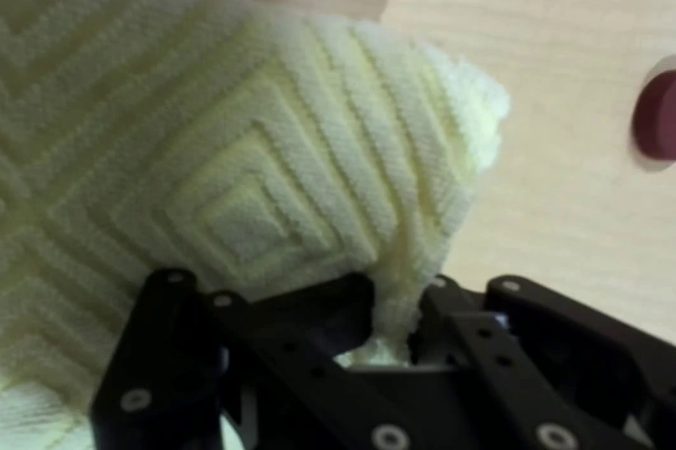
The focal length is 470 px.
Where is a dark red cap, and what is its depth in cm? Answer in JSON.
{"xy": [658, 111], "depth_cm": 20.4}
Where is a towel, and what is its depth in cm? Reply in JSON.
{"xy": [120, 133], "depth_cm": 13.0}
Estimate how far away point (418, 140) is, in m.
0.128
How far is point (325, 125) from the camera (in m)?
0.128
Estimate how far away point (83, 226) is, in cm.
13.4
